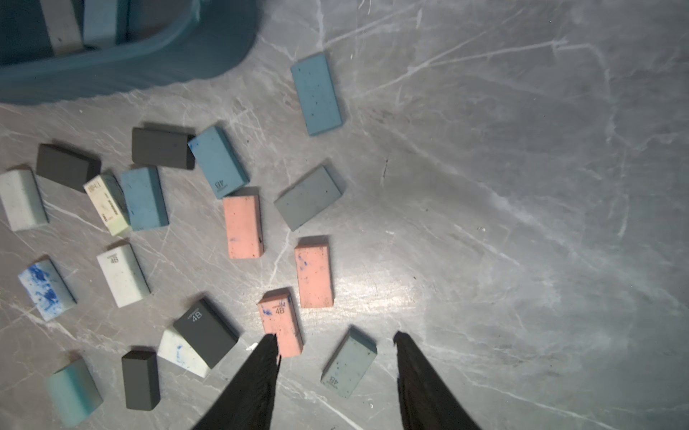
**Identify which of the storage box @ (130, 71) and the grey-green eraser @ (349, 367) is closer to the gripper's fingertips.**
the grey-green eraser

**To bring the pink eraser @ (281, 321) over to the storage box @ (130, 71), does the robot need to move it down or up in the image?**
up

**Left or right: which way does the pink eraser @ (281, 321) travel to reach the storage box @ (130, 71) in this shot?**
left

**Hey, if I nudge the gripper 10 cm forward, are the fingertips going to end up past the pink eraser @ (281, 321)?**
yes

